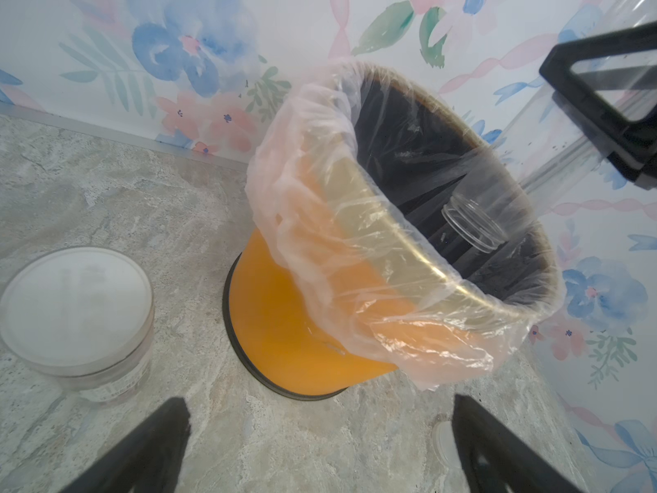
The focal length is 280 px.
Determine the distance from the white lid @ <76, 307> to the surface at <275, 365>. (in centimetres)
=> That's roughly 18.5 cm.
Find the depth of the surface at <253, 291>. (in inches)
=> Around 10.6 in.
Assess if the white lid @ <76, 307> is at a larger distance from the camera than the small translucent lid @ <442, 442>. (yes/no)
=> no
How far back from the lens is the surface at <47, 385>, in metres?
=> Somewhere near 0.233 m.
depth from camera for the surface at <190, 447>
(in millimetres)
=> 260 mm or so.
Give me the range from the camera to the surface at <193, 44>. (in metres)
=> That's 0.347 m.
